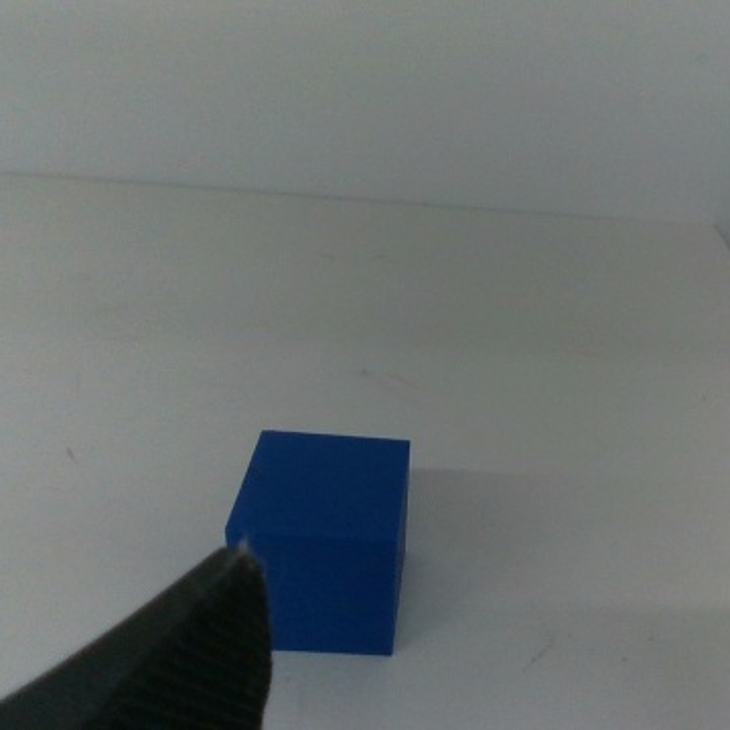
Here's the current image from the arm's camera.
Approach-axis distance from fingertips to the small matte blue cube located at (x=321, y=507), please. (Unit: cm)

14.5 centimetres ahead.

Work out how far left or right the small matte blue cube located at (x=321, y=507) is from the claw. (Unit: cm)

I'd say 6.1 centimetres left.

